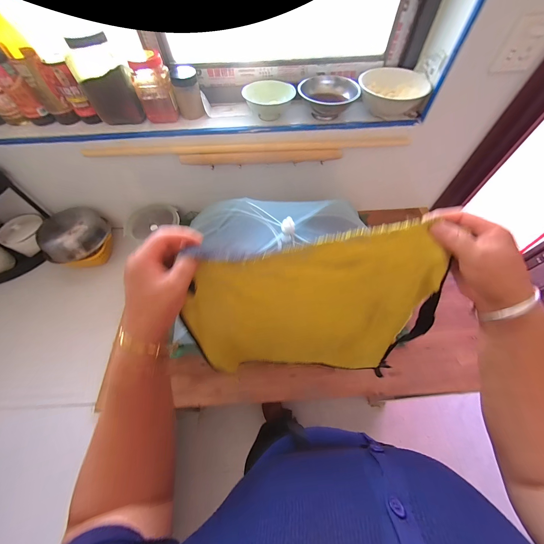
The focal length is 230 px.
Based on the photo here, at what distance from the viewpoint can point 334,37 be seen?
24.47 inches

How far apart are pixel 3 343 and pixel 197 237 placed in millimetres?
1055

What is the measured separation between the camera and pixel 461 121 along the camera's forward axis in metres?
0.602

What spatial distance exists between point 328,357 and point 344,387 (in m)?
0.271

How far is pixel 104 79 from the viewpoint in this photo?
0.525m

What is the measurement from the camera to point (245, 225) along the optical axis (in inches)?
22.10

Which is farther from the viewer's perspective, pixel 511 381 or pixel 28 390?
pixel 28 390

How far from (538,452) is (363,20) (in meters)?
0.877

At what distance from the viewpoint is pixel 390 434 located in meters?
1.104

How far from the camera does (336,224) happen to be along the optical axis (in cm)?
73.4

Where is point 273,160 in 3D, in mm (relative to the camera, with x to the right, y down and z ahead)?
(5, -312, 653)

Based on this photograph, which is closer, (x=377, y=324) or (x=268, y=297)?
(x=268, y=297)

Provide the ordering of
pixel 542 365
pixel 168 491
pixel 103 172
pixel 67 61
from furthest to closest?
1. pixel 103 172
2. pixel 67 61
3. pixel 168 491
4. pixel 542 365

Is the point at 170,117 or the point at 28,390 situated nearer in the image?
the point at 170,117

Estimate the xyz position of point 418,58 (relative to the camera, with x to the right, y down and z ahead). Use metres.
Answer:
(0.366, -0.535, 0.584)

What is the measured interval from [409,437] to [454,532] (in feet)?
3.818

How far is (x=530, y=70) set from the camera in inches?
20.56

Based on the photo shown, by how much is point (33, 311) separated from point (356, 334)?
117.6 centimetres

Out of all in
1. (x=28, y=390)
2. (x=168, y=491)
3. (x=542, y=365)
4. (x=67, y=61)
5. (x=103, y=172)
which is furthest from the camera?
(x=28, y=390)

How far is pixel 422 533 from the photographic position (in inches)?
6.40

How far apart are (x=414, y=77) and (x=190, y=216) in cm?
71.9

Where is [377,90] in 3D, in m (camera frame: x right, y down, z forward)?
(0.285, -0.493, 0.632)

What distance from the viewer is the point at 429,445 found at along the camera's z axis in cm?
101.0
